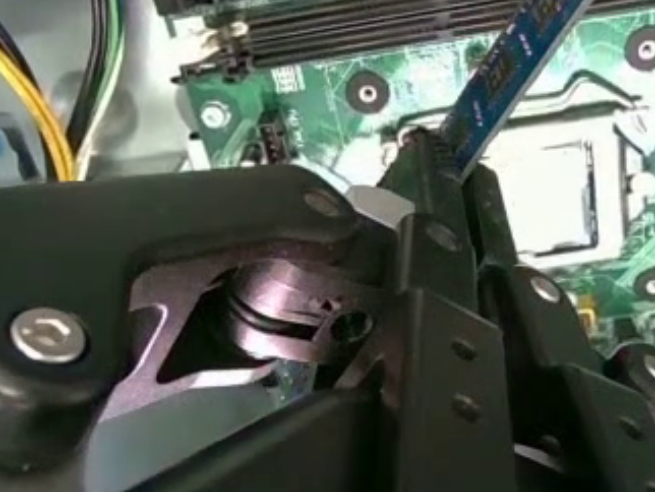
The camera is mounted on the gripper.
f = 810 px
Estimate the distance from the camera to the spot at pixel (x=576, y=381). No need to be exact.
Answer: 4 in, roughly.
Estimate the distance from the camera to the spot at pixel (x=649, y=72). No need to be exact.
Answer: 8 in, roughly.
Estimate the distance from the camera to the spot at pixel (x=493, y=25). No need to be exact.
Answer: 8 in, roughly.
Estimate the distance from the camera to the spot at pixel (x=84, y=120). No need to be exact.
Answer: 9 in, roughly.
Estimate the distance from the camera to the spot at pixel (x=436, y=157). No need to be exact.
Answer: 6 in, roughly.
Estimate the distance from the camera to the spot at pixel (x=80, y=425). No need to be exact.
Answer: 3 in, roughly.
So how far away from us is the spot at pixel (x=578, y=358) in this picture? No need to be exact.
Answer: Its depth is about 4 in.
